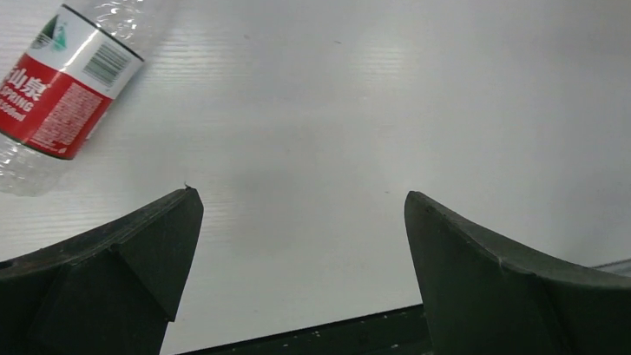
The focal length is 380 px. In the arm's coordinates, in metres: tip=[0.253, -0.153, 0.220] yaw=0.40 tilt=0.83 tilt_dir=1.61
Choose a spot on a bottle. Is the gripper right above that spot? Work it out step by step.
Bottle: at (17, 145)
Where the gripper would land: (228, 148)
Error right in the image ≈ -0.141 m
Error up in the image ≈ 0.012 m
Image right, in the arm's axes = (cos(yaw), sin(yaw)) = (cos(0.40), sin(0.40)) = (0.921, 0.389)
Image up, in the arm's axes = (-sin(yaw), cos(yaw)) = (-0.389, 0.921)
Move = error right · image right + error up · image up = -0.141 · (0.921, 0.389) + 0.012 · (-0.389, 0.921) = (-0.135, -0.044) m
Goal = tip + move = (0.253, -0.153) + (-0.135, -0.044) = (0.118, -0.197) m
Length of the move = √((-0.135)² + (-0.044)²) = 0.142 m
Lined up (within 0.02 m)? 0.142 ≥ 0.02, so no
